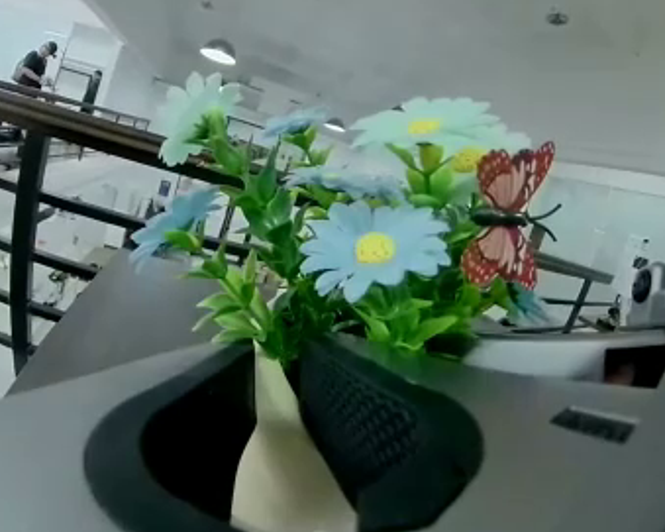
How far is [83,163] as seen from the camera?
10.443ft

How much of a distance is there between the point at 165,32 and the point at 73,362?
546.9 centimetres

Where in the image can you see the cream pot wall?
(279, 478)

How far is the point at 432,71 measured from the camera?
4025 mm

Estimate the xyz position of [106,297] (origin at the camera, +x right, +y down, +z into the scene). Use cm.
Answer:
(-36.0, 7.1, 41.1)

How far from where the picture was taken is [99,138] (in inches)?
19.86

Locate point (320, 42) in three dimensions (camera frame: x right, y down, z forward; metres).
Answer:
(-0.082, -3.517, 3.832)

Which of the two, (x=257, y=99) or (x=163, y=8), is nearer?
(x=163, y=8)

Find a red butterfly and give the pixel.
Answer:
(512, 214)

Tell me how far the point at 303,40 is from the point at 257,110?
7.290ft

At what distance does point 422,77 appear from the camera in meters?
4.264

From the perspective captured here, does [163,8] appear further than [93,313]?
Yes

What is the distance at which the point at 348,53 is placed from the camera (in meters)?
4.044

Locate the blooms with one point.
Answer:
(371, 242)

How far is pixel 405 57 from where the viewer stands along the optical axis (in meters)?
3.822

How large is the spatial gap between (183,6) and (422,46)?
12.182 feet

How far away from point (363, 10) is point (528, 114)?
3234 mm

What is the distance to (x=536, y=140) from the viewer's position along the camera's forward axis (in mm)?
3837

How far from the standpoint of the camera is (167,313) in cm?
45.4

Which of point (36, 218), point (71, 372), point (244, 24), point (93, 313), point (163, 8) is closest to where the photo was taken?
point (71, 372)
